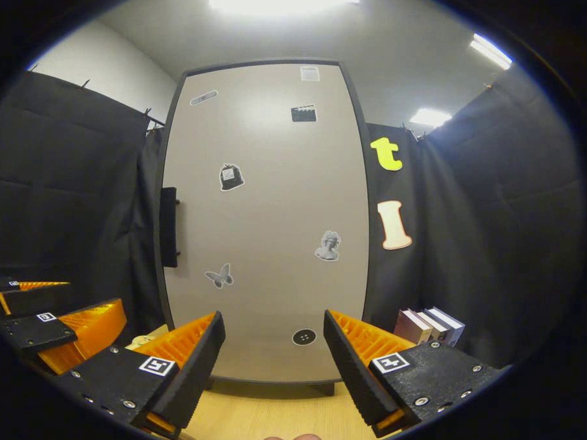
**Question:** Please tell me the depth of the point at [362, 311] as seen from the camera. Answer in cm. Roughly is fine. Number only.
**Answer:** 31

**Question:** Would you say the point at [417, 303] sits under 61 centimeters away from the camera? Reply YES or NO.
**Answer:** NO

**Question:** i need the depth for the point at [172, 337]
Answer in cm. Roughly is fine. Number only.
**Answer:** 9

